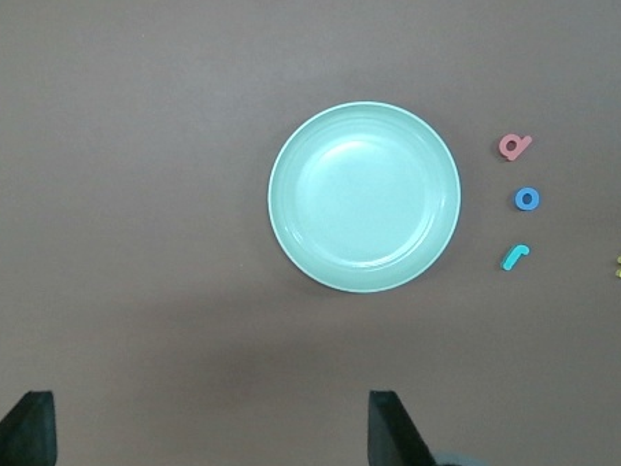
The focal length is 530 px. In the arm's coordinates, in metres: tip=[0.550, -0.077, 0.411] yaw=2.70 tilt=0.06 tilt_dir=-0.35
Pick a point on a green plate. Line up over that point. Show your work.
Green plate: pixel (365, 198)
Spot straight below the gripper: (259, 223)
Gap right in the image ~ 0.112 m
Gap up in the image ~ 0.027 m
Image right, in the arm's axes = (cos(yaw), sin(yaw)) = (cos(2.70), sin(2.70)) = (-0.904, 0.427)
Image up, in the arm's axes = (-sin(yaw), cos(yaw)) = (-0.427, -0.904)
Move = gap right * image right + gap up * image up = 0.112 * (-0.904, 0.427) + 0.027 * (-0.427, -0.904) = (-0.113, 0.023) m
Target = tip + move = (0.550, -0.077) + (-0.113, 0.023) = (0.437, -0.054) m
Distance to move = sqrt((-0.113)**2 + 0.023**2) = 0.115 m
Lined up before moving (within 0.02 m)? 0.115 >= 0.02, so no
